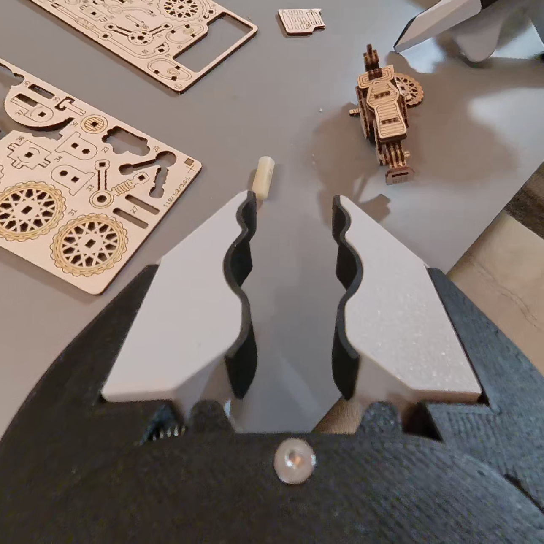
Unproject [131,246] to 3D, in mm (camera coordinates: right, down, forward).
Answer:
(-70, -15, 178)

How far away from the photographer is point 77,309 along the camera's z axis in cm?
16.9

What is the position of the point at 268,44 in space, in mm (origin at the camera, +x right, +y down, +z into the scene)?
(-2, -174, 239)

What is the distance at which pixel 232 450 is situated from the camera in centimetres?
5.6

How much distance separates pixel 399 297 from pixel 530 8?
32.4 cm

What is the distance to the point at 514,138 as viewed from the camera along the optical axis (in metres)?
0.234

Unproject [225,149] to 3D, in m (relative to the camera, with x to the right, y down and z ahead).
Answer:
(-0.028, -0.078, 0.205)

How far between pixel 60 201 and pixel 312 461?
0.600 ft

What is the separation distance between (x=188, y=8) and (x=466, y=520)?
314 mm

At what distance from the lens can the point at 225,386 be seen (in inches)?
2.94

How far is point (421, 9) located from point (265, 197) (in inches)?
10.12

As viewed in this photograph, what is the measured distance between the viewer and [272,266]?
18.5 cm

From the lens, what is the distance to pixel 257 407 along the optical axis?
6.42 inches

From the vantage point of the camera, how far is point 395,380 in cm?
6.7

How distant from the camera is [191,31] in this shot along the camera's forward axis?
0.232 m

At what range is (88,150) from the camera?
7.57 inches
